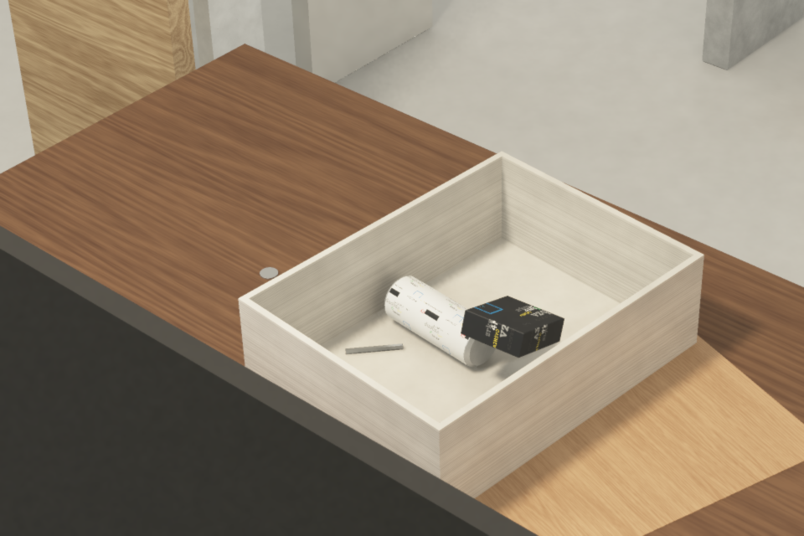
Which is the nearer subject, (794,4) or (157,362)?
(157,362)

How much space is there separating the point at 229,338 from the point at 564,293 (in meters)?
0.387

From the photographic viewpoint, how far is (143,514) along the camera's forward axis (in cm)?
146.6

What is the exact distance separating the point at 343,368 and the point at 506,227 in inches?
16.97

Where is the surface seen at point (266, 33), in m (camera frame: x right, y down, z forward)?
(-0.296, -0.513, 3.961)

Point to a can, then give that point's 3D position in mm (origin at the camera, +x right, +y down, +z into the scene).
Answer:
(434, 319), at (35, 56, 1985)

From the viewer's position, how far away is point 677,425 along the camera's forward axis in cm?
190.3

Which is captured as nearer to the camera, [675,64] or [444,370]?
[444,370]

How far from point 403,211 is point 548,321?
0.221 m

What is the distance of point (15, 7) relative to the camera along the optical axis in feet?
10.208

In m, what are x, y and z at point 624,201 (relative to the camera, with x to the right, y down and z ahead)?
(0.416, -0.125, 3.392)

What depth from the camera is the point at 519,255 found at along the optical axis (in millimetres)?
2153

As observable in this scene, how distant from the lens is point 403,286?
6.640 ft

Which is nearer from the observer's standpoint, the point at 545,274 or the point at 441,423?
the point at 441,423

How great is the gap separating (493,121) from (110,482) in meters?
2.248

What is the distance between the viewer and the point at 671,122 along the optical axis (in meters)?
3.614

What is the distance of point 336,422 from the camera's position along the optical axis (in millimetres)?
1241

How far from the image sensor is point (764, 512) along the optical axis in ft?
5.895
